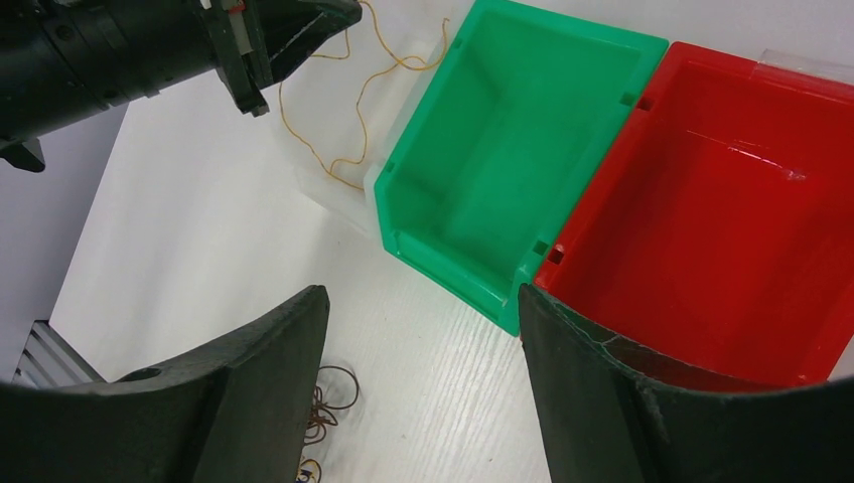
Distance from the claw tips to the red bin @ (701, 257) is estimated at 0.204 m.
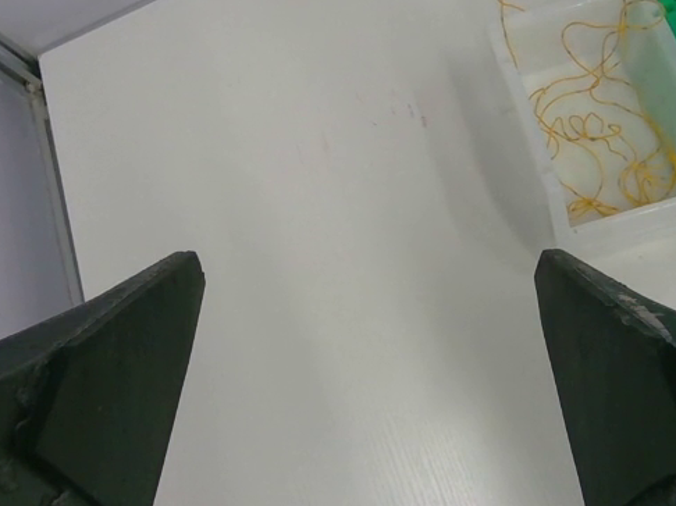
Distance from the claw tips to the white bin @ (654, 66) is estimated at 0.371 m.
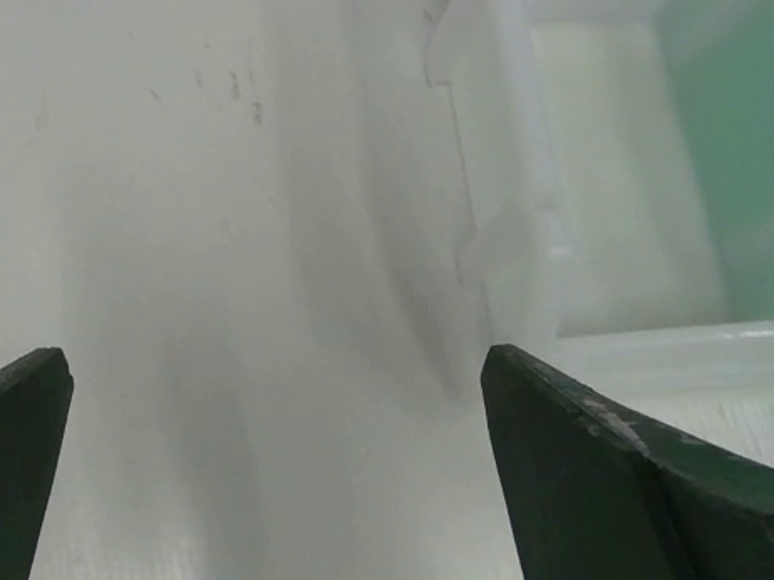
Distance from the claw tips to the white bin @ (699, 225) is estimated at 0.231 m.
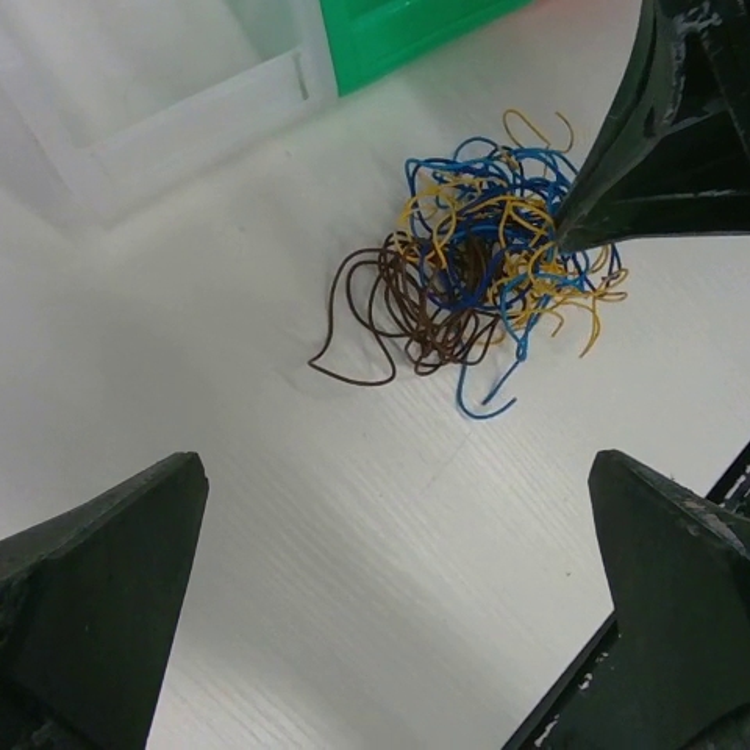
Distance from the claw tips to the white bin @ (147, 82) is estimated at 0.247 m.
